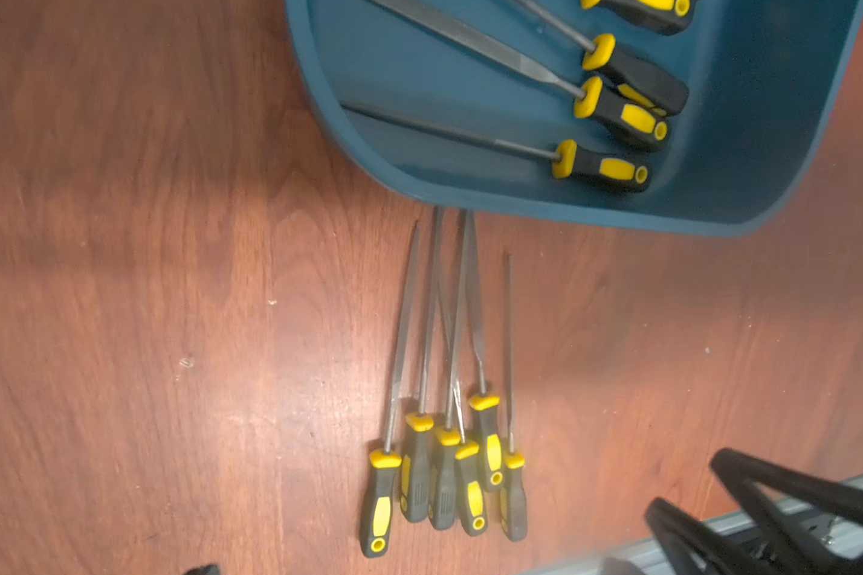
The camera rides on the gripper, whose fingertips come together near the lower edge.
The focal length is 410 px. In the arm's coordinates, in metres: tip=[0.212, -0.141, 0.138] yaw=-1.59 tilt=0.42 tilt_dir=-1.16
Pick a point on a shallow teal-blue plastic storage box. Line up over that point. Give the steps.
Shallow teal-blue plastic storage box: at (758, 58)
Where the gripper would land: (322, 376)
Offset right in the image ≈ 0.231 m
Offset up in the image ≈ 0.146 m
Image right, in the arm's axes = (cos(yaw), sin(yaw)) = (cos(-1.59), sin(-1.59)) = (-0.019, -1.000)
Image up, in the arm's axes = (-sin(yaw), cos(yaw)) = (1.000, -0.019)
Move = offset right × image right + offset up × image up = 0.231 × (-0.019, -1.000) + 0.146 × (1.000, -0.019) = (0.142, -0.234) m
New position = tip + move = (0.212, -0.141) + (0.142, -0.234) = (0.354, -0.375) m
Distance to move = √(0.142² + (-0.234)²) = 0.274 m
Already lined up (within 0.02 m)? 0.274 ≥ 0.02, so no
